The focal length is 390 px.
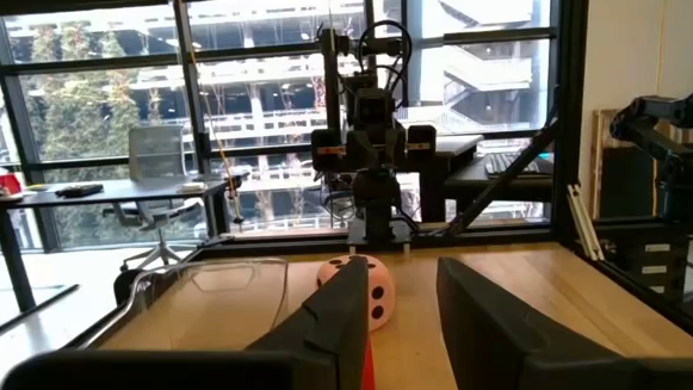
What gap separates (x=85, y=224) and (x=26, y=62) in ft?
3.934

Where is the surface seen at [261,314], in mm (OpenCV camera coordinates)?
(-116, 164, 528)

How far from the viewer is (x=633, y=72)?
228.0cm

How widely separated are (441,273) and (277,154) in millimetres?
2723

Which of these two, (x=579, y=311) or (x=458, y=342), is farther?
(x=579, y=311)

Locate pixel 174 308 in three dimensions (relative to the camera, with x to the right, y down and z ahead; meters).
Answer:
(-0.250, 0.166, 0.566)

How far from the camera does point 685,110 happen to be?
63.7 centimetres

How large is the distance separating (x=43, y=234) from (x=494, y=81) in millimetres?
3592

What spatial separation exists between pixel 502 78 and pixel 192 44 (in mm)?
2104

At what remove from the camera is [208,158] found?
2.785 meters

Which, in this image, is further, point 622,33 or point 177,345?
point 622,33

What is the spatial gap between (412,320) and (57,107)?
328.4 cm

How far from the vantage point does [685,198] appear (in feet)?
2.237

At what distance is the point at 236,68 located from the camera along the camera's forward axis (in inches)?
104.38

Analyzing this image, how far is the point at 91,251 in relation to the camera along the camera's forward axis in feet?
10.412

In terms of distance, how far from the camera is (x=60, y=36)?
273.0cm

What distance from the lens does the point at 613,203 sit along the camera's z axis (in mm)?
2413

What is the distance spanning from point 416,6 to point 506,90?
0.821 meters

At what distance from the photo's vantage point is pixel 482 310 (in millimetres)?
72

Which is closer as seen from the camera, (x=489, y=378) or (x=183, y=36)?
(x=489, y=378)

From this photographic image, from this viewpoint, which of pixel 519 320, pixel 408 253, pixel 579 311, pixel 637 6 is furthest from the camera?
pixel 637 6

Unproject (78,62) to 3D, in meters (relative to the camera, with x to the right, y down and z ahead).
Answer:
(-1.860, -0.917, 2.760)

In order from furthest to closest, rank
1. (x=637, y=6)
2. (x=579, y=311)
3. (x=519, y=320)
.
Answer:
(x=637, y=6)
(x=579, y=311)
(x=519, y=320)
